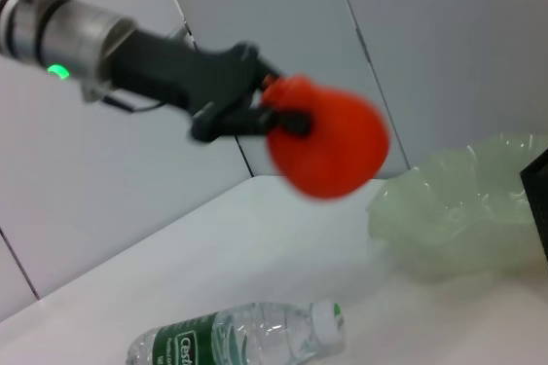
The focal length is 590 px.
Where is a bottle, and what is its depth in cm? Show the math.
Pixel: (253, 333)
Opposite edges: (138, 337), (343, 331)
Span in the image = √((343 − 138)² + (337 − 331)²) = 205 px
Real span ≈ 17.2 cm
Depth = focal length × real span / span in the image = 590 × 17.2 / 205 = 49.5 cm
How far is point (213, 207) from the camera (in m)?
1.00
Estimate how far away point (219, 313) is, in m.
0.48
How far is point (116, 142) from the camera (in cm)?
95.7
